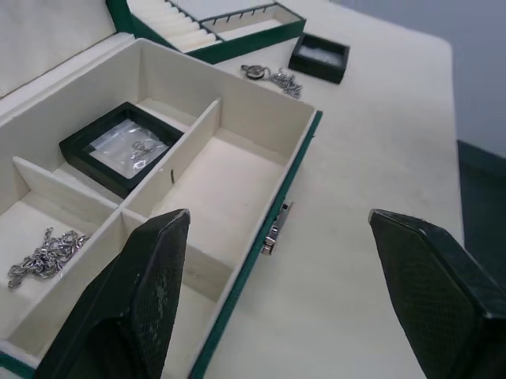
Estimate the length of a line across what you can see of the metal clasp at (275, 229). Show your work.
Actual size ≈ 3.5 cm
Edge pixels: (266, 254), (286, 200)
Size in pixels = √((286 - 266)² + (254 - 200)²) = 58 px
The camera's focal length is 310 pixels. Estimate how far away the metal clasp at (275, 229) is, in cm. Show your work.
Distance = focal length × actual size / size in pixels = 310 × 3.5 / 58 = 18.7 cm
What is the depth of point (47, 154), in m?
0.216
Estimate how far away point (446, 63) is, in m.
0.473
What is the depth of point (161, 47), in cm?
25.3
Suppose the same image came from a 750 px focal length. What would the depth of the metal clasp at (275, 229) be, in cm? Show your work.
Distance = focal length × actual size / size in pixels = 750 × 3.5 / 58 = 45.3 cm
